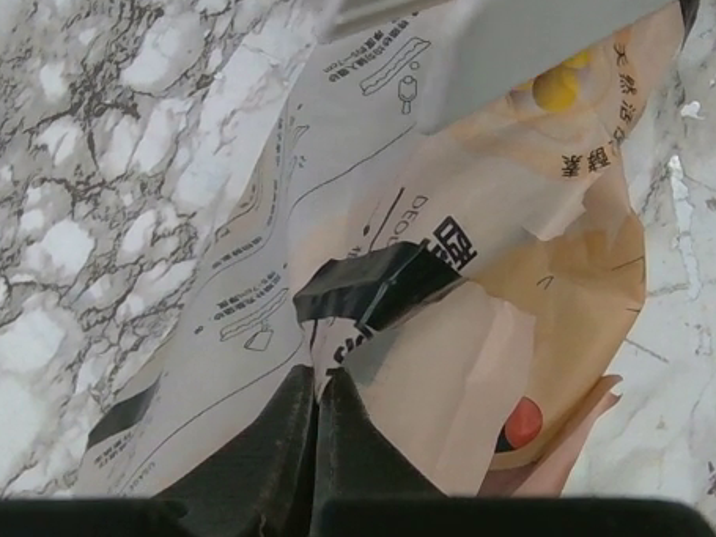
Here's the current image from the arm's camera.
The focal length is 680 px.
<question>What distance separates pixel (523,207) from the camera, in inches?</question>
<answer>approx. 5.4 in</answer>
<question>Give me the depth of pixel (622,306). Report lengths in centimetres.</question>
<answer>approx. 18.8 cm</answer>
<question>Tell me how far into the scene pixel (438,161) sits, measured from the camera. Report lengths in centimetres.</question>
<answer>approx. 14.1 cm</answer>
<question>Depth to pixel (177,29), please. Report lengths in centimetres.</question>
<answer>approx. 28.0 cm</answer>
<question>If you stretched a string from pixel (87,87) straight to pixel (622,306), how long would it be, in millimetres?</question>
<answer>approx. 225 mm</answer>
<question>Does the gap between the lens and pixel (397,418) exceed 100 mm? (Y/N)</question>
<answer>Y</answer>
